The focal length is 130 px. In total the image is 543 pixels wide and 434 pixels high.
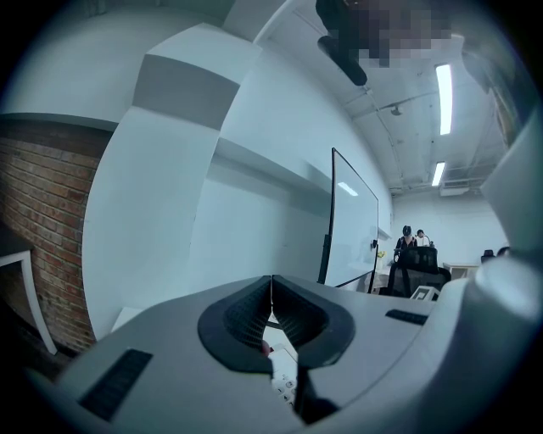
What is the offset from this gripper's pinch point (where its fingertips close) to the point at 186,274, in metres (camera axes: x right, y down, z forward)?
(-0.300, 0.157, 0.266)

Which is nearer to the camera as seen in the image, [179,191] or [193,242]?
[179,191]

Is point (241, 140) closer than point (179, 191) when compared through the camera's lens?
No

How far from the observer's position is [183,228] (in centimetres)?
38.4

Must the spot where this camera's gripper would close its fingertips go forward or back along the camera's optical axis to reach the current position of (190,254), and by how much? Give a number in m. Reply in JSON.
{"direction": "forward", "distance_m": 0.429}

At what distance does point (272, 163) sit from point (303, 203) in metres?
0.43

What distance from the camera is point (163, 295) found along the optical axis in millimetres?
321

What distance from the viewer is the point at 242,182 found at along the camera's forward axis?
0.70 m

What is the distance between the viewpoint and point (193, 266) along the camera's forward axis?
54.0 centimetres

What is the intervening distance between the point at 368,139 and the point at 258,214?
111.17 inches

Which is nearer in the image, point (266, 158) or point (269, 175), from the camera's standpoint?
point (266, 158)

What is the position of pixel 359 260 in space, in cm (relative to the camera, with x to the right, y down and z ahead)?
(77.8, 41.0, 95.3)

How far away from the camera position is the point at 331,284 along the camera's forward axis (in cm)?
68.6

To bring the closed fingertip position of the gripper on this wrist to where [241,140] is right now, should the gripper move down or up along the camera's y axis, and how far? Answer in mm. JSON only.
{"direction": "up", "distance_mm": 398}

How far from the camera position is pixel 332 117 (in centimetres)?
118.5

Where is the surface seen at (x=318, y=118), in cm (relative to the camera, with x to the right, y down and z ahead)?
(45.1, -89.7, 99.2)

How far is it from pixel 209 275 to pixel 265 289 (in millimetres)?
628

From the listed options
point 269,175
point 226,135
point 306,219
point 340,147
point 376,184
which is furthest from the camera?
point 376,184

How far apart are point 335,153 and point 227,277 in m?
1.03

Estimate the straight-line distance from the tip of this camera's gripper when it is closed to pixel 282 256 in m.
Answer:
0.77

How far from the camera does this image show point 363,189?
41.98 inches

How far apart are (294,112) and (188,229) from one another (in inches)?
40.05

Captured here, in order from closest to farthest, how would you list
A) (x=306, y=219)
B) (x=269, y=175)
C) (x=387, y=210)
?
(x=269, y=175) < (x=306, y=219) < (x=387, y=210)

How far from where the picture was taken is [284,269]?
33.20 inches

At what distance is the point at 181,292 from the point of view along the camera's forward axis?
35.9 centimetres

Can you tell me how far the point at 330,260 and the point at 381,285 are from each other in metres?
1.57

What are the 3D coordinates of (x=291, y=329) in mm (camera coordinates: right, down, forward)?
(16, 86, 76)
